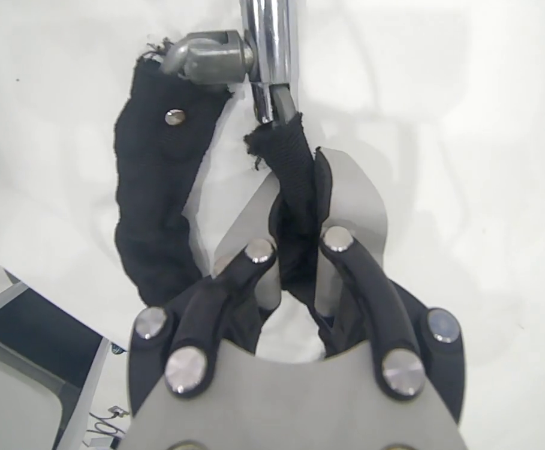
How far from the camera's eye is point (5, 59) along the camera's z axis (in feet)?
0.375

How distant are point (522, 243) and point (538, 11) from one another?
4.32 inches

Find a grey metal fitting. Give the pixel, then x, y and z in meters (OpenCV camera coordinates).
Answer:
(212, 55), at (-0.019, -0.052, 0.083)

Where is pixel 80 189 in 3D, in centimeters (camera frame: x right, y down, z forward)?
(-9.7, -1.8, 15.0)

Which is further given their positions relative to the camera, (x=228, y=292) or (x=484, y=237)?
(x=484, y=237)

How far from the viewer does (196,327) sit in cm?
7.2

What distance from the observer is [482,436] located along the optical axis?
26.3 cm

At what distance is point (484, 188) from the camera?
0.400 feet

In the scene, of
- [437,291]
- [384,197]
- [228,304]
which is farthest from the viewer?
[437,291]

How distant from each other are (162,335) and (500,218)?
0.495ft

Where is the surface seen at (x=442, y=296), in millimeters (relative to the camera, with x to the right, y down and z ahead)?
(99, 42, 165)

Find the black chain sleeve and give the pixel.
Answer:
(293, 173)

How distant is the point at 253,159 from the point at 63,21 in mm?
92

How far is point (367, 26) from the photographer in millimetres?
91

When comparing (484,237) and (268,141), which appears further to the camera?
(484,237)

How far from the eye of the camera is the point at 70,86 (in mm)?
118

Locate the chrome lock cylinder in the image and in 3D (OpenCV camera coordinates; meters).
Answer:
[269,22], at (-0.001, -0.060, 0.078)

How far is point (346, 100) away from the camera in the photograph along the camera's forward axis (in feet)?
0.352

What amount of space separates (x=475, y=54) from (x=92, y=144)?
6.55 inches

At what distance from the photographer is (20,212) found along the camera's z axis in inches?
6.45
